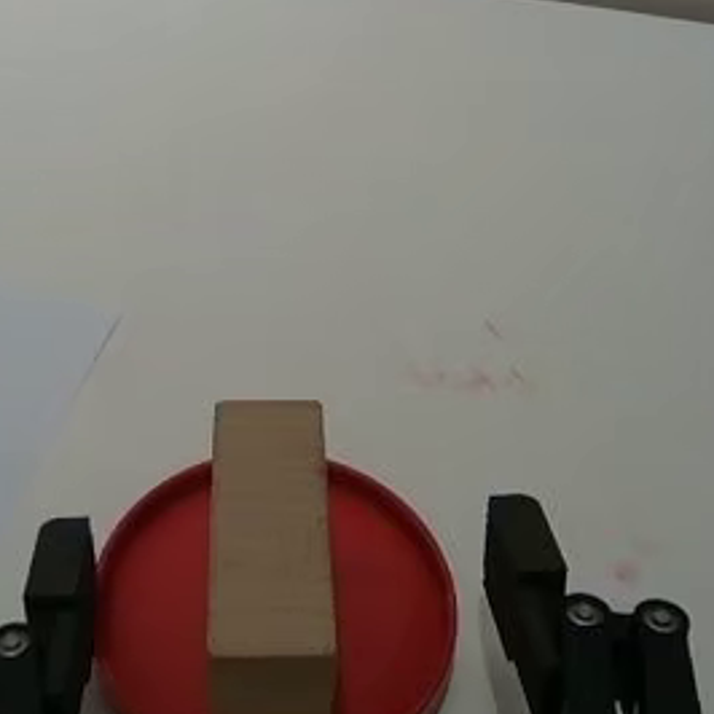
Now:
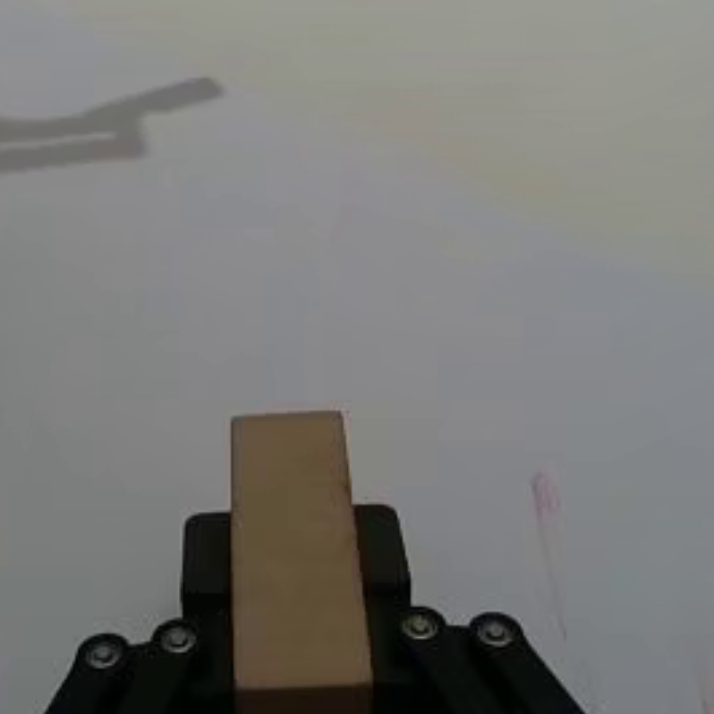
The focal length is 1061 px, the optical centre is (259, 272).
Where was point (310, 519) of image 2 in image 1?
moved
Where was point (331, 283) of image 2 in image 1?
out of view
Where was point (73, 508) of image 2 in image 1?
out of view
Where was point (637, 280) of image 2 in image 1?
out of view
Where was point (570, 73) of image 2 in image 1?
out of view
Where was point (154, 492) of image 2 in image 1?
out of view
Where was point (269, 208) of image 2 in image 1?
out of view
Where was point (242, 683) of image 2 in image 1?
on the gripper
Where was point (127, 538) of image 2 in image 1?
out of view
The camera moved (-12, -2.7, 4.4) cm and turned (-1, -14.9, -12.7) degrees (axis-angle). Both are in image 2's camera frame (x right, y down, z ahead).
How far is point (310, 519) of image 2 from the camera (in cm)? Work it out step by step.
In image 1: it moved, so can't triangulate
Depth by eye: about 15.2 cm
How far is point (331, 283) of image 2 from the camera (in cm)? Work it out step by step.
In image 1: out of view, so can't triangulate
Depth by eye: about 23.4 cm
